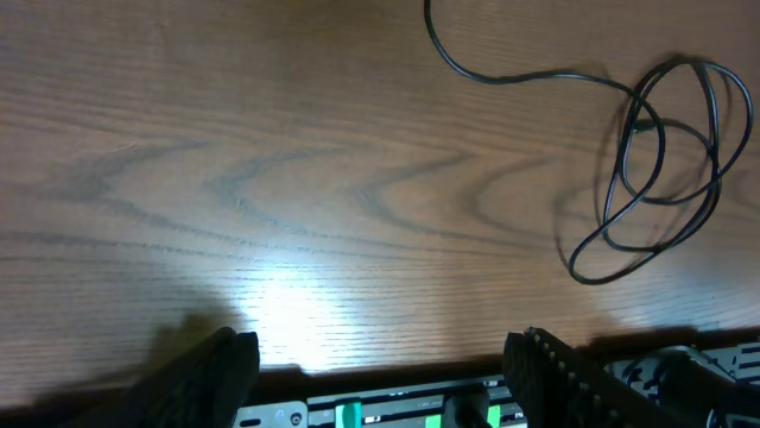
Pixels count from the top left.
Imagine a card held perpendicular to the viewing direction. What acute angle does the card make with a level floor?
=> 18 deg
